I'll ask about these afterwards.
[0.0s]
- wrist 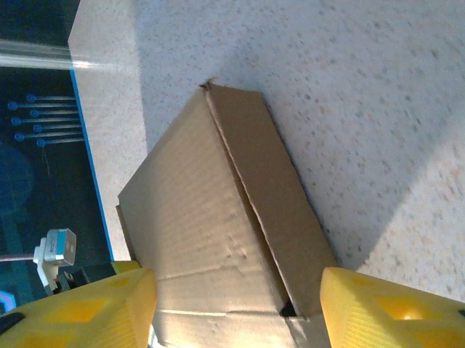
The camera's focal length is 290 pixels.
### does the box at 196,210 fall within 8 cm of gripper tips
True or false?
false

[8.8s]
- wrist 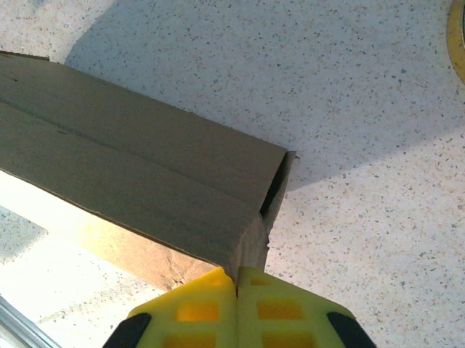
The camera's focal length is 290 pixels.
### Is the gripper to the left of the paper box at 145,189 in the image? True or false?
false

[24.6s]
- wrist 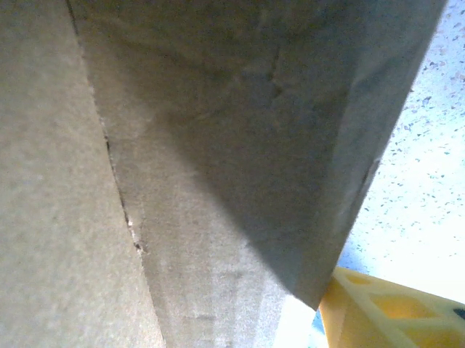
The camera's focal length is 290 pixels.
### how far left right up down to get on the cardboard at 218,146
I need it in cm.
0.4 cm to the left, then 5.4 cm up

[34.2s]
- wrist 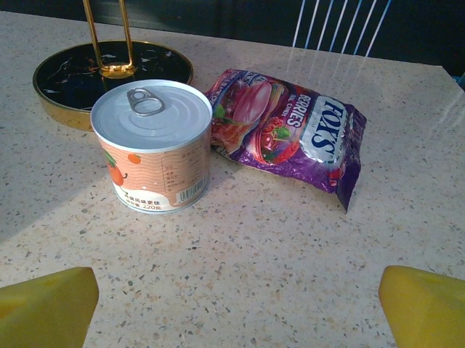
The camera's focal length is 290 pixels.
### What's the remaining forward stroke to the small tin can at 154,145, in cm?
8.6 cm

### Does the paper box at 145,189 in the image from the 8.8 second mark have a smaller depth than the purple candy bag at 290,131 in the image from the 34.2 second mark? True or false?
true

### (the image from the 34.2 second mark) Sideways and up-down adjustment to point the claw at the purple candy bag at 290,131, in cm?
4.4 cm to the right, then 0.5 cm up

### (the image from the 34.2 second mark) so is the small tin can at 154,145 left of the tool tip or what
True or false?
true

